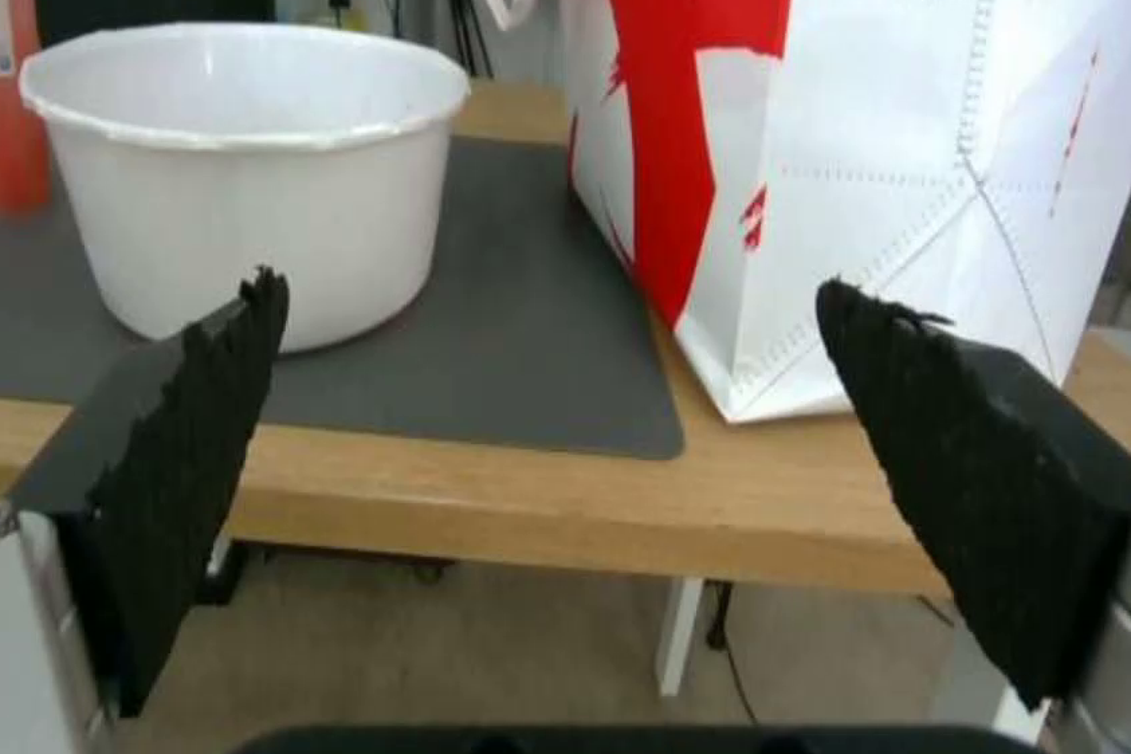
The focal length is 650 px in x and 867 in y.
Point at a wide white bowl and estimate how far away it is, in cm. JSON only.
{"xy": [247, 172], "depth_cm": 27.3}
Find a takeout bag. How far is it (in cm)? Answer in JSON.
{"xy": [879, 86], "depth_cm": 26.9}
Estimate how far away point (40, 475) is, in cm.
7.5
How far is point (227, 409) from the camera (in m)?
0.101
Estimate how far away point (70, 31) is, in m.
0.698
